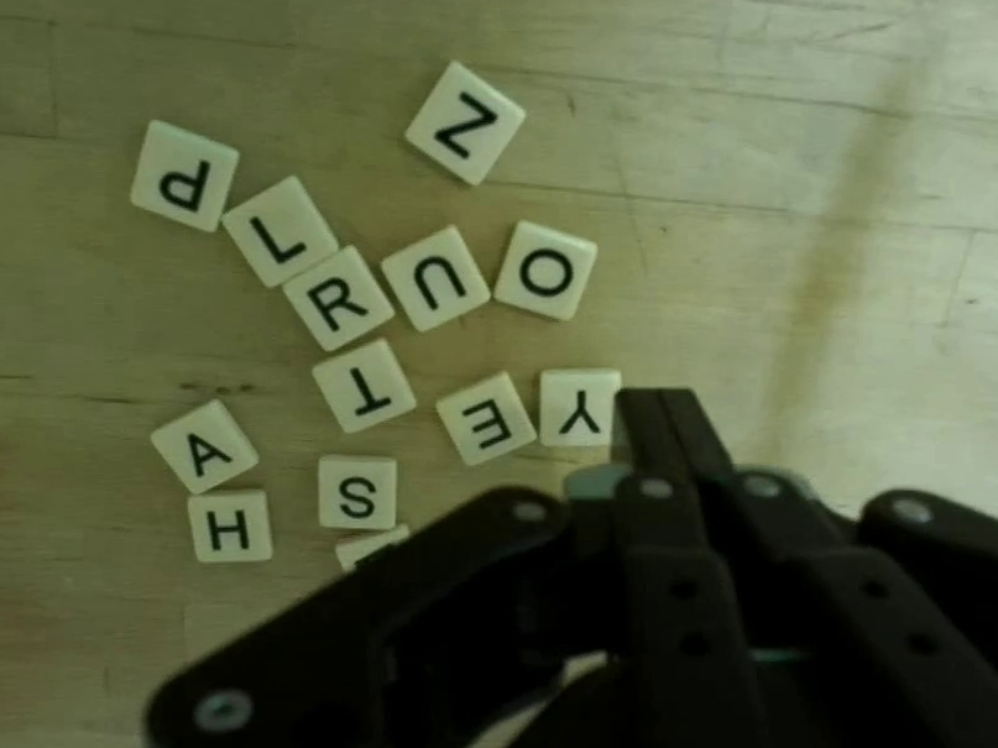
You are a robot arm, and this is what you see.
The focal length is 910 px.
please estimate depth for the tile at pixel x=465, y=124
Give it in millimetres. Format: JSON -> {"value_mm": 187}
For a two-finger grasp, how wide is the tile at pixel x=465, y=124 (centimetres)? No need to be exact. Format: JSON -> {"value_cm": 2}
